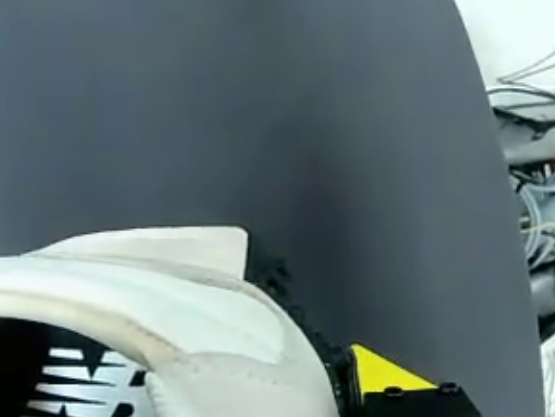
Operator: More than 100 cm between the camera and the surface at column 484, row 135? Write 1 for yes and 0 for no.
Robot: 0
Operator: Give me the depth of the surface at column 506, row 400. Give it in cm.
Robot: 40.9 cm
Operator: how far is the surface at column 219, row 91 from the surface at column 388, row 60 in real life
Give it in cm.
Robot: 20.7 cm
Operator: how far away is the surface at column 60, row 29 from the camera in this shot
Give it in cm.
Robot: 44.0 cm
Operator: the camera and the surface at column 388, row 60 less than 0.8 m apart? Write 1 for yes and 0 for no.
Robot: 1
